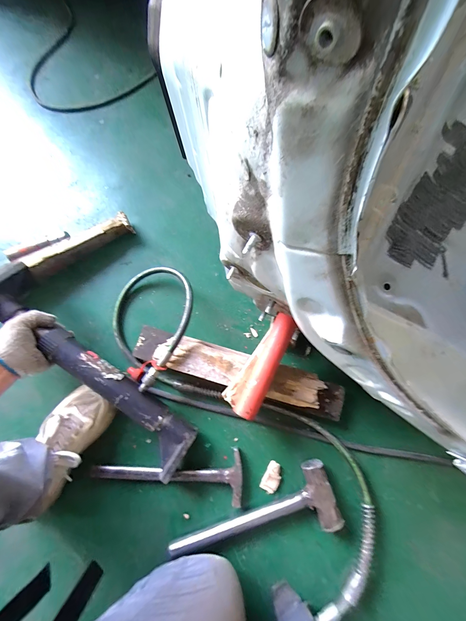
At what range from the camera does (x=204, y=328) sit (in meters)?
0.581

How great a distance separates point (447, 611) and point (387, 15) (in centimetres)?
80.9

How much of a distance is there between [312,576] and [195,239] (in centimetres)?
74.9

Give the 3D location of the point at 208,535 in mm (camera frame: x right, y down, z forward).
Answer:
(-45, 414, 449)

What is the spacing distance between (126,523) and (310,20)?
0.690 meters

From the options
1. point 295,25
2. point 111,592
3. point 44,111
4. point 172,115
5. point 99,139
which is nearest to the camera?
point 295,25

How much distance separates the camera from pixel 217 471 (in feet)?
1.586

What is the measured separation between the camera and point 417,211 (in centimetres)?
57.1

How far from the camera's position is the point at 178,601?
13.70 inches

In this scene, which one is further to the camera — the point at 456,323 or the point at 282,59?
the point at 456,323

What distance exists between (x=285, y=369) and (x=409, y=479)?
336 millimetres

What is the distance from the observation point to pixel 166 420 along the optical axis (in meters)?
0.475

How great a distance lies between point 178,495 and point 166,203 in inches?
27.16

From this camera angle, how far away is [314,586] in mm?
445

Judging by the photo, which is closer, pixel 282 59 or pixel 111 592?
pixel 282 59

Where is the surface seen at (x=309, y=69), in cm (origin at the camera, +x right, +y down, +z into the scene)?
(2.9, -9.2, 9.3)

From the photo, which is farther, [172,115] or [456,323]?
[456,323]

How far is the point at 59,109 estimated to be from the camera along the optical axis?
0.825 m

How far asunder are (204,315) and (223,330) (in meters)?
0.059

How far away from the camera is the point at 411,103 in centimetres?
47.8

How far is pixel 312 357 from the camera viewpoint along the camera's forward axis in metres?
0.567

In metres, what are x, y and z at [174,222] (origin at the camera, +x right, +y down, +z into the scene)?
(-0.156, -0.235, 0.650)

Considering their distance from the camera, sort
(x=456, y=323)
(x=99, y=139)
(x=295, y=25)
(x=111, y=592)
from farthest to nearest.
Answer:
(x=99, y=139), (x=456, y=323), (x=111, y=592), (x=295, y=25)
